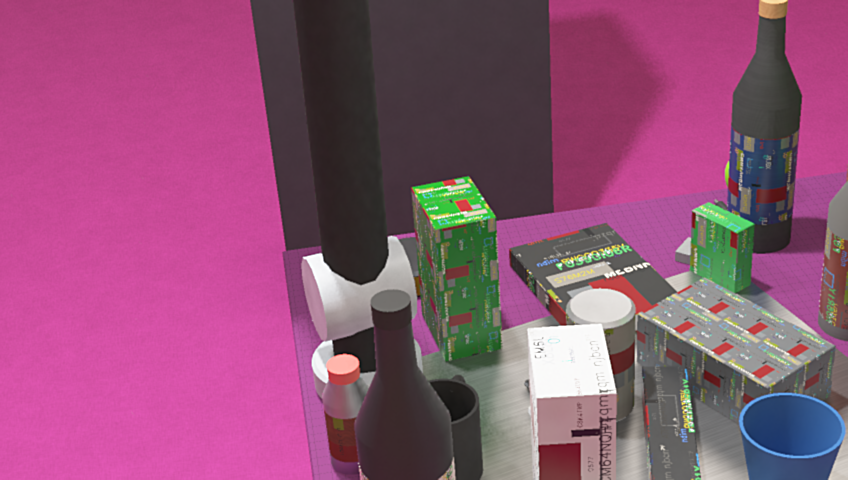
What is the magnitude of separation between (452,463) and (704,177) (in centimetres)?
241.2

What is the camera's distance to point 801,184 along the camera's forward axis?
67.55 inches

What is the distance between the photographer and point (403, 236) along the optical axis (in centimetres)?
167.4

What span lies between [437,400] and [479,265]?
359mm

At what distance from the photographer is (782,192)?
1.545 meters

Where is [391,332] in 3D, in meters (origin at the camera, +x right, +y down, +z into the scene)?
(-0.024, 0.068, 1.002)

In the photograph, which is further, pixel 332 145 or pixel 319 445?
pixel 319 445

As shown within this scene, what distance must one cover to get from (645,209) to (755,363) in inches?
16.65

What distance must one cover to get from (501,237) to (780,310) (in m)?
0.353

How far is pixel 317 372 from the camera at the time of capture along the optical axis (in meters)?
1.386

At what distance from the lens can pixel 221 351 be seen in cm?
286.8

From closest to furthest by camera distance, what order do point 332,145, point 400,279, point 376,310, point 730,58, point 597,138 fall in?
point 376,310 → point 332,145 → point 400,279 → point 597,138 → point 730,58

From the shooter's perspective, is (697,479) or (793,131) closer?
(697,479)

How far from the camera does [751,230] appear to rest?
58.47 inches

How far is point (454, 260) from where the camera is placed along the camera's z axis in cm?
138.1

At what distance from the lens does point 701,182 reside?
3.345m

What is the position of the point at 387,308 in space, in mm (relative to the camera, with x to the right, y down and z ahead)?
(-27, 50, 995)

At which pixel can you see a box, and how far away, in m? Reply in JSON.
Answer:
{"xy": [721, 247], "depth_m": 1.501}
